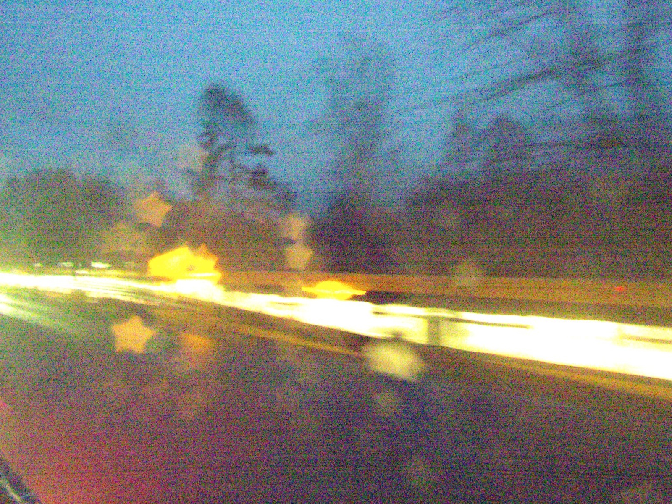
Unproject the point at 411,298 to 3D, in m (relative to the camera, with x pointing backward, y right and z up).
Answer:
(-12.51, 2.24, -1.35)

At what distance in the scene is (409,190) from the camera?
56455 mm

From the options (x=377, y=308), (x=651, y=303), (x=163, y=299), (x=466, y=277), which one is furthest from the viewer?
(x=377, y=308)

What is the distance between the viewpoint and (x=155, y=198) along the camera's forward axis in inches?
2302

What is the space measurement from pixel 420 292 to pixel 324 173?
21.2m

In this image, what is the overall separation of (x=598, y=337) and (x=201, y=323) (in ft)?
53.3

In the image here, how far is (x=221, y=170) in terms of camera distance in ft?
166

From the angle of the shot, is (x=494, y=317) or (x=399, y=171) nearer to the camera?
(x=494, y=317)

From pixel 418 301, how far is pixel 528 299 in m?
3.03

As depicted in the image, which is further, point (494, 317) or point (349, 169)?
point (349, 169)

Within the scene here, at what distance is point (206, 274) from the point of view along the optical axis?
20.3 meters

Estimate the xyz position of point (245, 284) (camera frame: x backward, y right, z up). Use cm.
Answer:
(-1760, -381, -134)

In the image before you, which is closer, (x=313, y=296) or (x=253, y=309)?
(x=313, y=296)

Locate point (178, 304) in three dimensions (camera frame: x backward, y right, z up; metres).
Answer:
(-9.75, -3.70, -1.19)

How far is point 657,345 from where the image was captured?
8915 millimetres

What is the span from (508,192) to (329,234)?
37024 mm

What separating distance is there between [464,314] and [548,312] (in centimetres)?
210

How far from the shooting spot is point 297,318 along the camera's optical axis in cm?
1578

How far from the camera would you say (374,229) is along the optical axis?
2929 centimetres

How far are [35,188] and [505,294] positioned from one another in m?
91.6

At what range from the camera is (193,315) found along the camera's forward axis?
20254mm

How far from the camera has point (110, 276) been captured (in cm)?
2622

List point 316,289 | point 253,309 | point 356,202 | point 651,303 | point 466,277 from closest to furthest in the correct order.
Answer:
point 651,303
point 466,277
point 316,289
point 253,309
point 356,202
